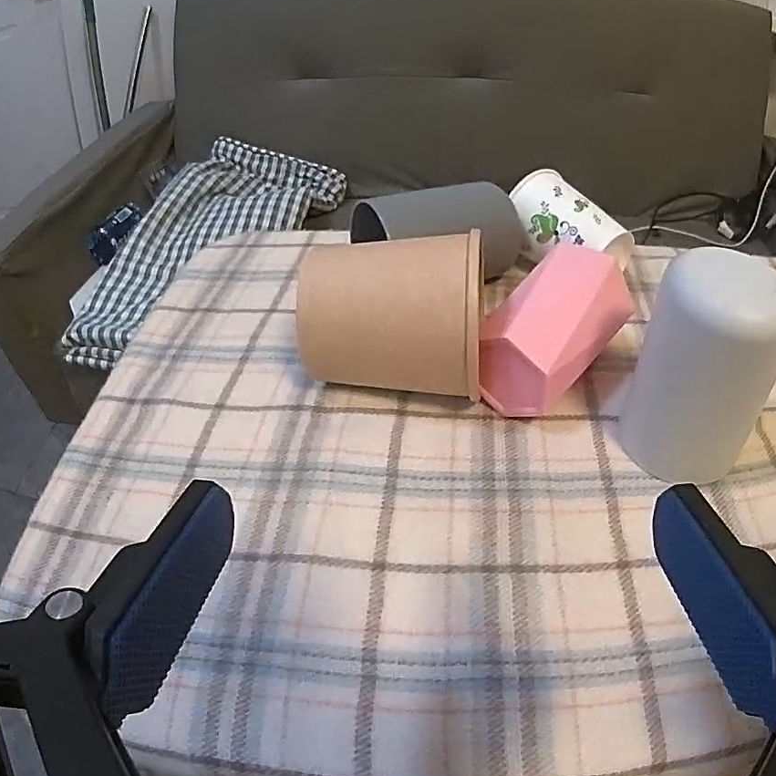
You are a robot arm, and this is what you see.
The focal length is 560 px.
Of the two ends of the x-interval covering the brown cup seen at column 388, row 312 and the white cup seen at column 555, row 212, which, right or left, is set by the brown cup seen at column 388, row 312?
left

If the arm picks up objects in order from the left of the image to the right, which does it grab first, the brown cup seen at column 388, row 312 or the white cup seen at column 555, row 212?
the brown cup

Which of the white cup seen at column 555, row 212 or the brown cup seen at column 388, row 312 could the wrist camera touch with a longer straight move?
the white cup

